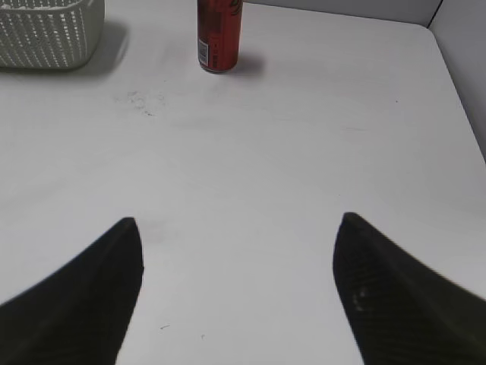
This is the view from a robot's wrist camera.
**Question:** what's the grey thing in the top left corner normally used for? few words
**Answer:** holding or storing small items

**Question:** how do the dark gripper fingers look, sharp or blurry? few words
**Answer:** blurry, out of focus

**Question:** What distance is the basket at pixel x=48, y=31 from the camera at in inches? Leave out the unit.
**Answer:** 16.3

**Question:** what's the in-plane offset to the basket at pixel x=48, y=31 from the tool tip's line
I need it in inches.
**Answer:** 8.1 to the left / 1.6 up

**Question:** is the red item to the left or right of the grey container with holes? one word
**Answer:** Right

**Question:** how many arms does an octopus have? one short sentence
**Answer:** An octopus has eight arms.

